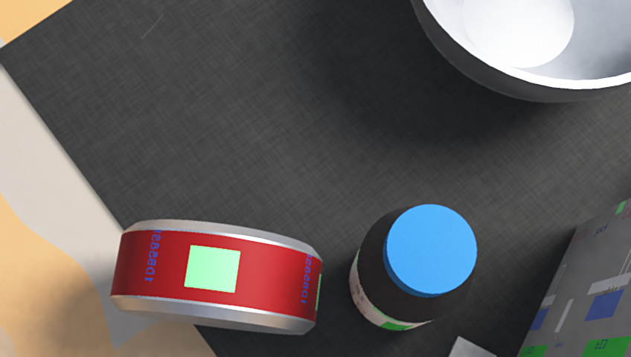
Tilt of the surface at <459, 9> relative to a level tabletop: 41 deg
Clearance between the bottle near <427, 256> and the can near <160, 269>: 0.5 inches
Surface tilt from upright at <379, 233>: 22 deg
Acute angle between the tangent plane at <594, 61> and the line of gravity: 41 deg
